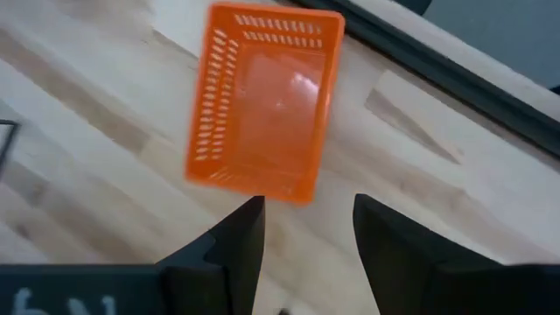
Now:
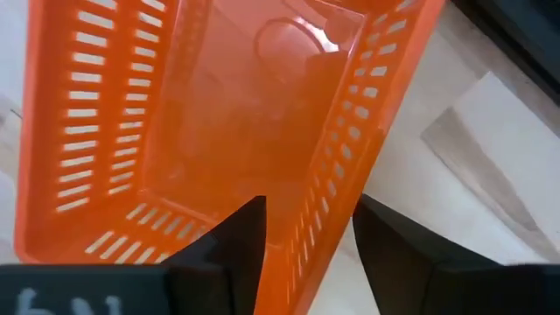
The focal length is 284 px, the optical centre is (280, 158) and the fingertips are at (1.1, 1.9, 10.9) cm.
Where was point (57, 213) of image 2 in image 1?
[195, 160]
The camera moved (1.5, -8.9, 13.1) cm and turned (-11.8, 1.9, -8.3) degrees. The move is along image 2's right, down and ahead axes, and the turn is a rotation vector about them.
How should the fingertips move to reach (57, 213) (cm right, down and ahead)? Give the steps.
Same point in image 1: (195, 160)
Lens distortion: small
Without the rotation = (195, 160) rotated by (11.8, -1.9, 8.3) degrees = (187, 87)
Shift in x = 187 - 57 = 130 px
Pixels from centre = 187 - 280 = -93 px
Depth = (focal length * move right - pixels from centre * move ahead) / shift = (284 * 1.5 - (-93) * 13.1) / 130 = (426 - (-1218.3)) / 130 = 1644.3 / 130 = 12.6 cm
Right of the camera = (x - centre x) * depth / focal length = (57 - 280) * 12.6 / 284 = -9.9 cm
Down from the camera = (y - centre y) * depth / focal length = (213 - 158) * 12.6 / 284 = 2.4 cm
Offset = (right, down, depth) - fingertips = (-9.9, 2.4, 12.6) - (1.1, 1.9, 10.9) = (-11.0, 0.5, 1.7) cm
Between the fingers? no
